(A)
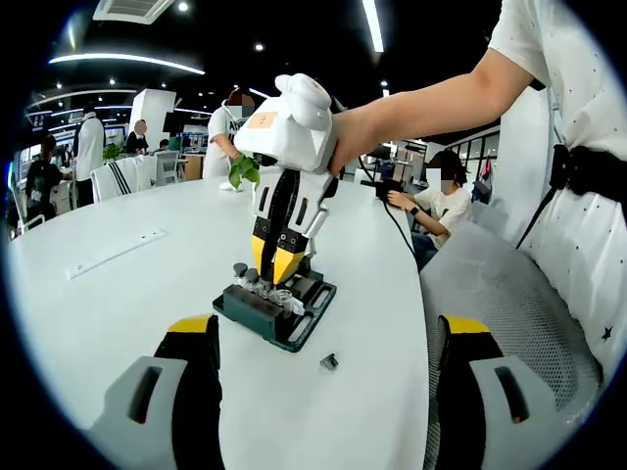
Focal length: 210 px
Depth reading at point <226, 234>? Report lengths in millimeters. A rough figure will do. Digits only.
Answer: 465
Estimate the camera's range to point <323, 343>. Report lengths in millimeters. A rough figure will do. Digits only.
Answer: 226
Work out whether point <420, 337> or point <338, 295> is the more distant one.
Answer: point <338, 295>
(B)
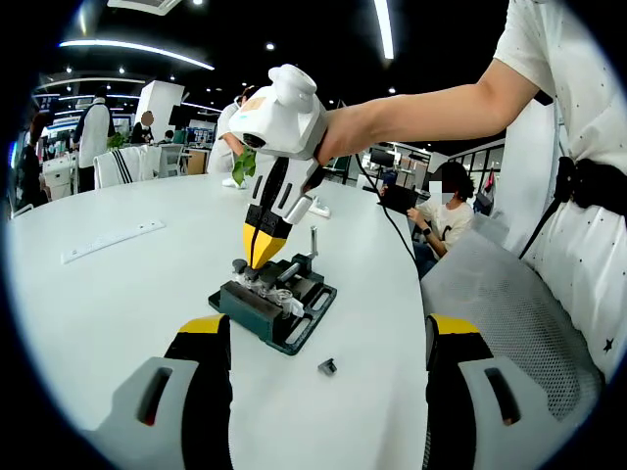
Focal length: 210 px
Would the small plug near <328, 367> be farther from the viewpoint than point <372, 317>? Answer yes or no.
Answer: No.
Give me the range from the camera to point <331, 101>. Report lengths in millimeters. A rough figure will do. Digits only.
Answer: 4678
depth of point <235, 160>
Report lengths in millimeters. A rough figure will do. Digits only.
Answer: 1386
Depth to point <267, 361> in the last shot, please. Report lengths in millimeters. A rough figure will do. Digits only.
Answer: 179
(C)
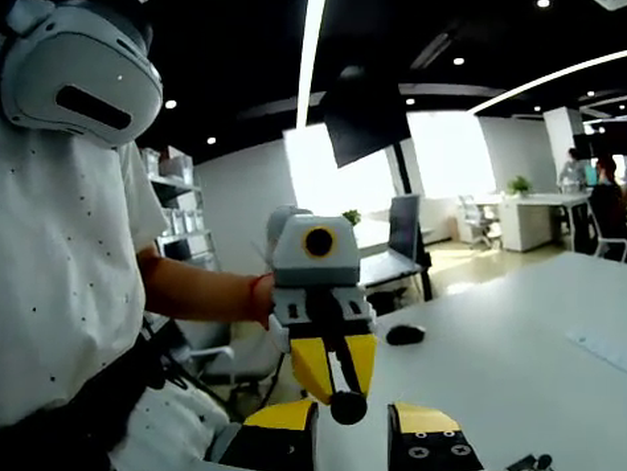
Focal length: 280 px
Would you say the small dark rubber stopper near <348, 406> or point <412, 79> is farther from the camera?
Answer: point <412, 79>
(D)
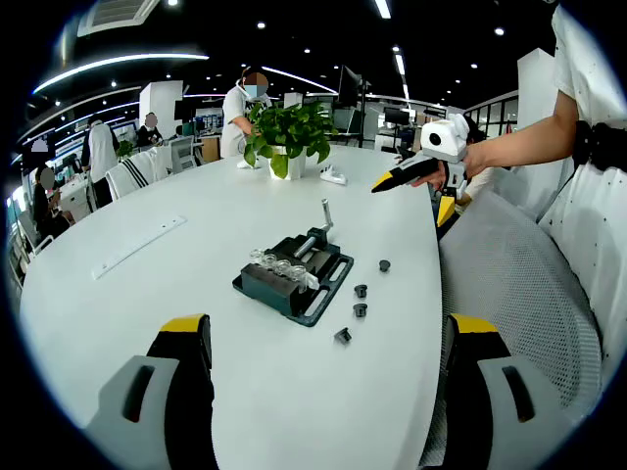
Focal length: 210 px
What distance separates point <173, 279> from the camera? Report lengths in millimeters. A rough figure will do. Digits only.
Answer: 268
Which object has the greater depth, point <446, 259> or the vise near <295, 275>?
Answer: point <446, 259>
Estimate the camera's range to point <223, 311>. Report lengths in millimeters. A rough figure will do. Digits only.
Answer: 233
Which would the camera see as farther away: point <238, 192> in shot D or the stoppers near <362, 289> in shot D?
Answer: point <238, 192> in shot D
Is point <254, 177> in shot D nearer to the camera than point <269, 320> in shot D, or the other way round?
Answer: point <269, 320> in shot D
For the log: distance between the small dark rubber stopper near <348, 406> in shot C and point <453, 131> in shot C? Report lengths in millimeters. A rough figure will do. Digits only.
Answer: 5568
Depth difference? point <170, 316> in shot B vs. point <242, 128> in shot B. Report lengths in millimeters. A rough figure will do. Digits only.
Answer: 34
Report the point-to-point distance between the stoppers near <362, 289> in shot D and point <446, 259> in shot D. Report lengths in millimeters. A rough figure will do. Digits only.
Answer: 218
